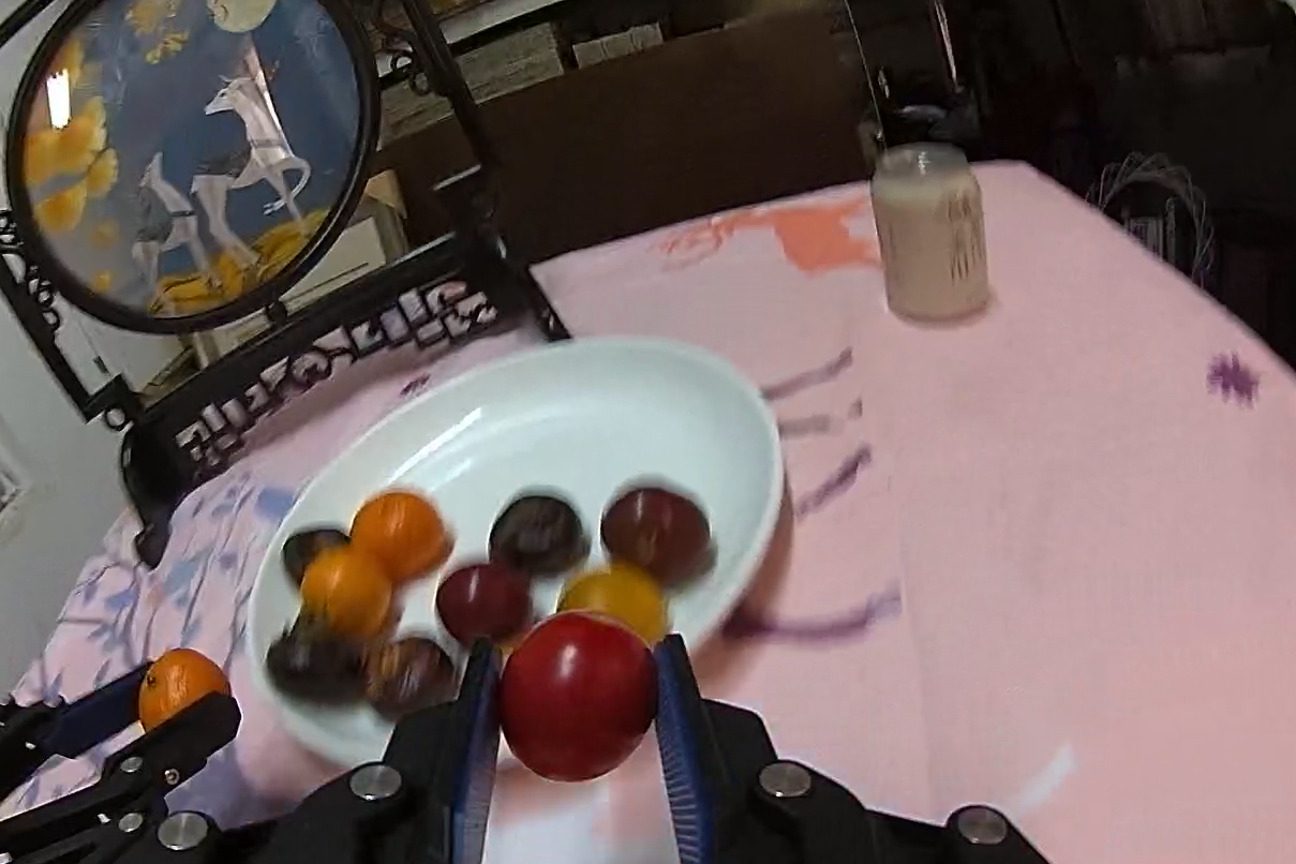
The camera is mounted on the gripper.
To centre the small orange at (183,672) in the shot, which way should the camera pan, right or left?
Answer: left
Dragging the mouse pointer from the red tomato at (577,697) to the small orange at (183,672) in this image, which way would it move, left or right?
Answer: left
